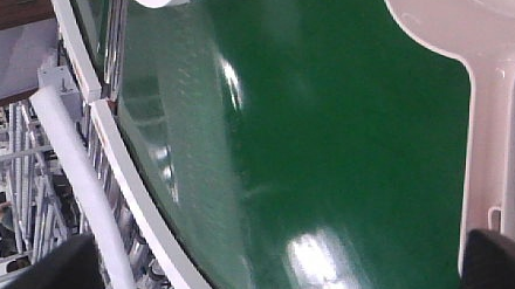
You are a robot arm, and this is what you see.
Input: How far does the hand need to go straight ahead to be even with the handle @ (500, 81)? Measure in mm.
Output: roughly 192 mm
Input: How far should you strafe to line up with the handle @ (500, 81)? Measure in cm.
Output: 12 cm right
